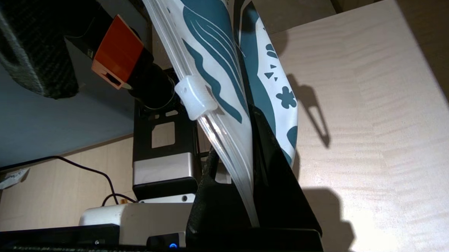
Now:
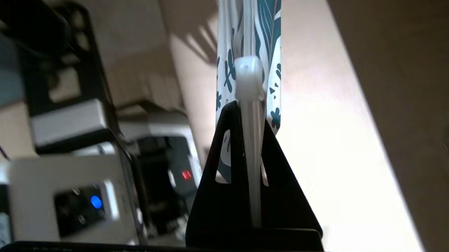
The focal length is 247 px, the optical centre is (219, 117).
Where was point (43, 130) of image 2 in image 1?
[142, 174]
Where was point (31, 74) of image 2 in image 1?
[141, 124]
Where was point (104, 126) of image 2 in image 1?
[191, 176]
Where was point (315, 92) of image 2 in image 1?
[421, 179]
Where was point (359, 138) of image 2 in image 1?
out of view
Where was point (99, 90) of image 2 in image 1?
[191, 142]
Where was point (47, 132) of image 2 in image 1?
[144, 176]
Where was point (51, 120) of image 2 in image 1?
[150, 164]
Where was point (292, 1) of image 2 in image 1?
[392, 79]
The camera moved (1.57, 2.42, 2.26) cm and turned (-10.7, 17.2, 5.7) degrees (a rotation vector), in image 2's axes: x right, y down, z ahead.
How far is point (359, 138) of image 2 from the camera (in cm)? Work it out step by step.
Match in image 1: out of view, so can't triangulate
Depth ≈ 27.9 cm
